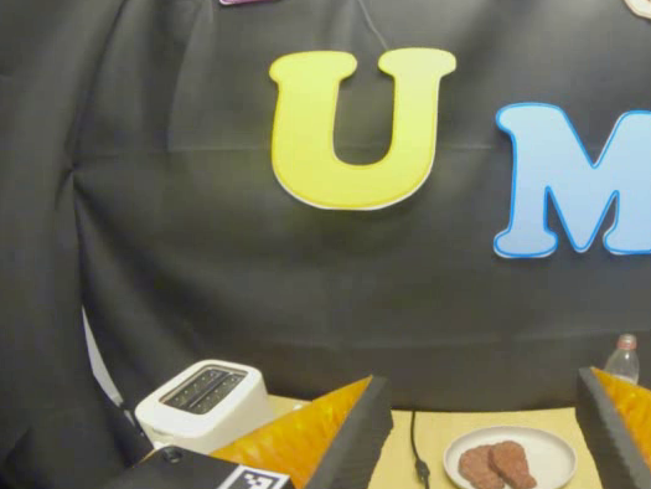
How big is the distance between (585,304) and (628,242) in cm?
13.7

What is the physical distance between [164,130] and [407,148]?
47.9 centimetres

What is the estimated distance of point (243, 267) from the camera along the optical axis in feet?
2.27

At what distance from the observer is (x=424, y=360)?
0.64m

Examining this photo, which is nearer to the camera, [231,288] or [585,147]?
[585,147]

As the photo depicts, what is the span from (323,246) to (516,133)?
36.5 centimetres

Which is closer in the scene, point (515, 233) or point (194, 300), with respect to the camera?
point (515, 233)

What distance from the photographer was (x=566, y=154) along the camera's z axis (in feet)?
1.65

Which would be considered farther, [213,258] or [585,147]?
[213,258]

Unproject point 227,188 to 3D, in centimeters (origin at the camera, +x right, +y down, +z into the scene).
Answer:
(-17.5, -10.4, 67.5)

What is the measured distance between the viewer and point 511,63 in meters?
0.53

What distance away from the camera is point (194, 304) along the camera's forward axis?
2.477ft

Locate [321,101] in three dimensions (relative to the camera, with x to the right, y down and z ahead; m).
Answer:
(-0.018, -0.258, 0.609)

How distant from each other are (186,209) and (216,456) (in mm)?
660

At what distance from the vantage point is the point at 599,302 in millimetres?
524

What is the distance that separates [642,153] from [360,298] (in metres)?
0.54

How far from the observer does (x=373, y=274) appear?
625 mm

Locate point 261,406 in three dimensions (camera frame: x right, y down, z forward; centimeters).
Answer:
(-11.8, 27.7, 56.5)

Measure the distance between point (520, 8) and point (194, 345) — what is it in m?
0.96

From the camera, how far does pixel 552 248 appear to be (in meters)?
0.53

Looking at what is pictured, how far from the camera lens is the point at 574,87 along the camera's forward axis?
496mm
